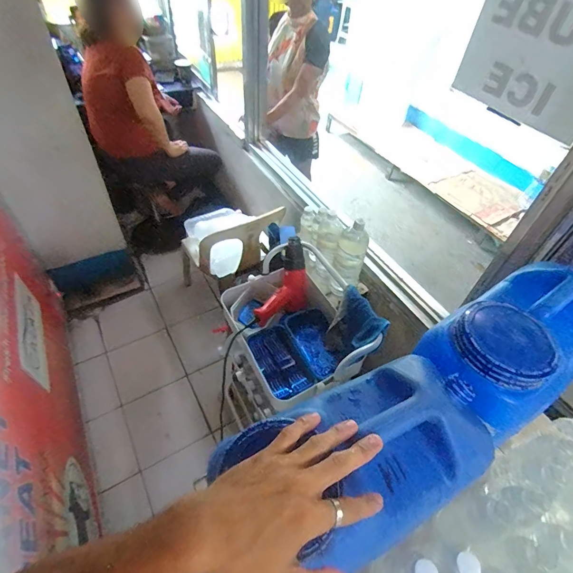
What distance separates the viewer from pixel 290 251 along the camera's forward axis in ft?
3.524

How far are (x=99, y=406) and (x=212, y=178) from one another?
1.380 meters

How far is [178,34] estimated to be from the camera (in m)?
2.272

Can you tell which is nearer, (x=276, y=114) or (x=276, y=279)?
(x=276, y=279)

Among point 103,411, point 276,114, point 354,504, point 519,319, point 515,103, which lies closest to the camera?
point 354,504

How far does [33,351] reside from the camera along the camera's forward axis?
1.172 m

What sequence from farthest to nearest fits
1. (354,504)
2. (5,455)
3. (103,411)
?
(103,411)
(5,455)
(354,504)

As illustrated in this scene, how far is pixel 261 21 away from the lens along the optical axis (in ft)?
4.513

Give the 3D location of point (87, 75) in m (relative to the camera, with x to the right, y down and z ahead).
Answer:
(-0.899, -0.954, 1.594)

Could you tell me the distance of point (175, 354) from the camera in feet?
5.746

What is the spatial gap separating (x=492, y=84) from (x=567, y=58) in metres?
0.129

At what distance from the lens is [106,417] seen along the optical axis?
1.553m

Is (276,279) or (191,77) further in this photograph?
(191,77)

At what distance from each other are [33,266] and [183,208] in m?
0.987

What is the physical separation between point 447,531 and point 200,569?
1.682 ft

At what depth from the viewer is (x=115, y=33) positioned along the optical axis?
1668 millimetres

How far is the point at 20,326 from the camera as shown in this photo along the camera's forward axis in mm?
1133

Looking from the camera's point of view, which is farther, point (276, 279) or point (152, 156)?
point (152, 156)

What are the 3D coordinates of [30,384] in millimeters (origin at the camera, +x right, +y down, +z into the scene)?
(-760, 292, 1048)

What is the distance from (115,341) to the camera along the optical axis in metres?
1.783

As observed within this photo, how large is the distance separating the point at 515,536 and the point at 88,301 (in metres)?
2.039

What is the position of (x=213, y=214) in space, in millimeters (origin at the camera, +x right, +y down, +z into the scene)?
(-355, -353, 1718)

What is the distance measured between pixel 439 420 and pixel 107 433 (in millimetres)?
1557
